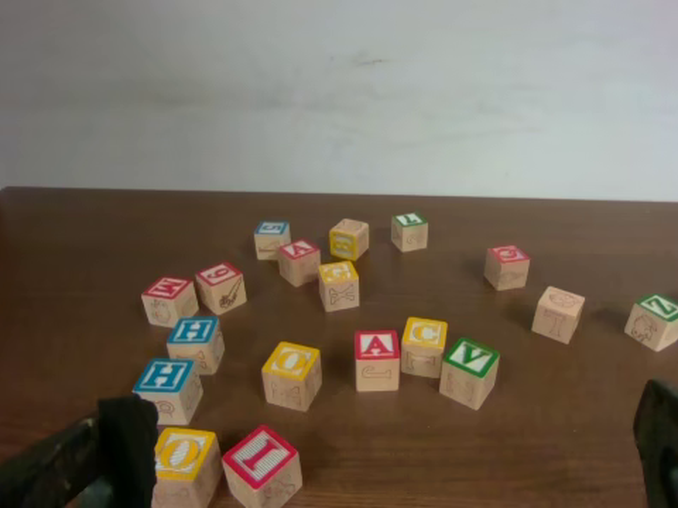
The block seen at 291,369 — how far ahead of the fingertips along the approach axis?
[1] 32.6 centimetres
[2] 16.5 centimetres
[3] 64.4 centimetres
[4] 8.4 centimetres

2

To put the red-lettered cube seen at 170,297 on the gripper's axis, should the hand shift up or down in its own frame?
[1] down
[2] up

1

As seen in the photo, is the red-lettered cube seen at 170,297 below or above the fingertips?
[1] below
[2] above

2

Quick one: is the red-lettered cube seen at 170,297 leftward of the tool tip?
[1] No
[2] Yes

2

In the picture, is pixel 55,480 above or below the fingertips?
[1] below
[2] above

1

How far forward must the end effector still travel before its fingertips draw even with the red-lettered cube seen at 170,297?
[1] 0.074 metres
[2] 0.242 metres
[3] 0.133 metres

2

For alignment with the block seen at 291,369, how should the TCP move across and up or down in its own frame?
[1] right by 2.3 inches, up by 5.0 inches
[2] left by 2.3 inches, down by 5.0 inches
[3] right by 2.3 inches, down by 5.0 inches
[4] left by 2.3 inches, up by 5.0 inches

2

